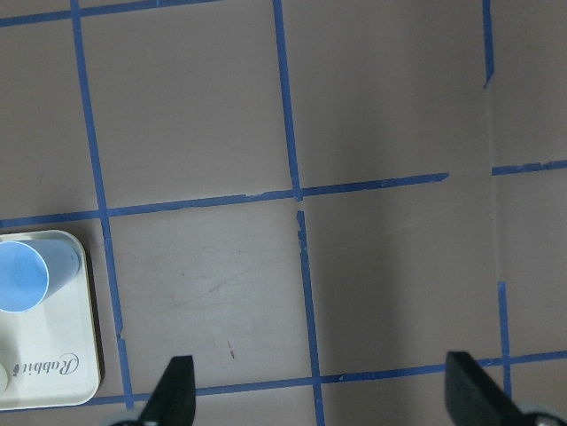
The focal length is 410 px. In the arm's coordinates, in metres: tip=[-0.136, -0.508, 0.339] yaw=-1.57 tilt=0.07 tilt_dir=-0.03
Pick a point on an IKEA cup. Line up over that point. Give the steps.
IKEA cup: pixel (32, 280)
Spot straight below the gripper: (298, 248)
Gap right in the image ≈ -0.313 m
Gap up in the image ≈ -0.025 m
Image right, in the arm's axes = (cos(yaw), sin(yaw)) = (cos(-1.57), sin(-1.57)) = (0.001, -1.000)
Image up, in the arm's axes = (-sin(yaw), cos(yaw)) = (1.000, 0.001)
Move = gap right × image right + gap up × image up = -0.313 × (0.001, -1.000) + (-0.025) × (1.000, 0.001) = (-0.025, 0.313) m
Goal = tip + move = (-0.136, -0.508) + (-0.025, 0.313) = (-0.161, -0.195) m
Distance to move = √((-0.025)² + 0.313²) = 0.314 m
Lined up to begin with (within 0.02 m)? 0.314 ≥ 0.02, so no
